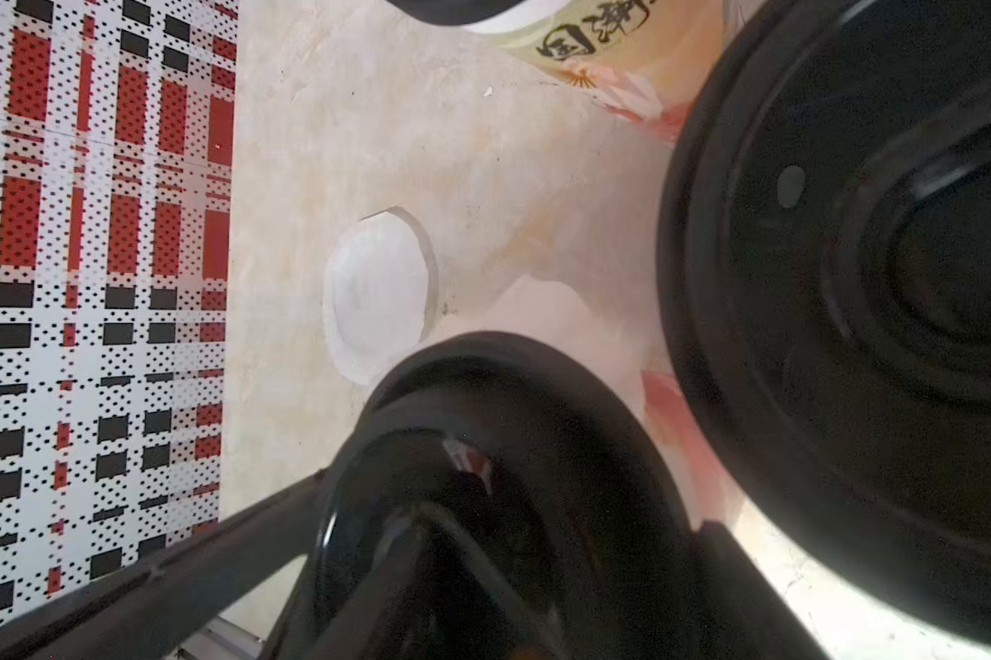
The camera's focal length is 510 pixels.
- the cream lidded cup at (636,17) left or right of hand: Right.
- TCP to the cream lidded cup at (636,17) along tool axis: 95 millimetres.
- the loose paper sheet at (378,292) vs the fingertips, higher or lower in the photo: Higher.
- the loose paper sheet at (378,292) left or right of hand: Left.
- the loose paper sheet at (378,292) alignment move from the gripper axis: Left: 133 millimetres, then down: 81 millimetres.
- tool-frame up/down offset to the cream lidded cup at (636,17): Up: 86 millimetres.
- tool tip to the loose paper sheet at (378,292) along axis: 258 millimetres.
